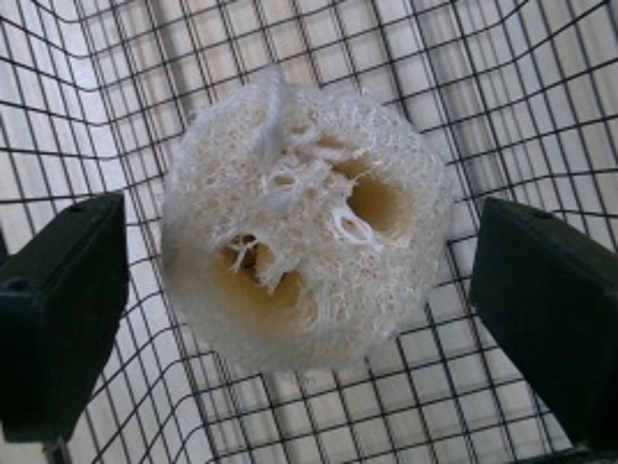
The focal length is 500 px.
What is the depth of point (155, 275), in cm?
18.7
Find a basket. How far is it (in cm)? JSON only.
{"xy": [102, 15], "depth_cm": 18.7}
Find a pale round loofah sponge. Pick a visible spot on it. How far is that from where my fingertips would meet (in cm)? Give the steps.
Where the fingertips would meet: at (290, 216), depth ≈ 11.2 cm
Pale round loofah sponge: at (307, 199), depth ≈ 9.9 cm
Ahead = object depth − fingertip depth = 9.9 − 11.2 = -1.3 cm
Right of the fingertips ≈ 0.2 cm
Down from the fingertips ≈ -0.4 cm
Total distance = √(ahead² + right² + down²) = √((-1.3)² + 0.2² + (-0.4)²) = 1.4 cm
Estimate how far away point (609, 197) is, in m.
0.167
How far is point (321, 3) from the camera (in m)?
0.178
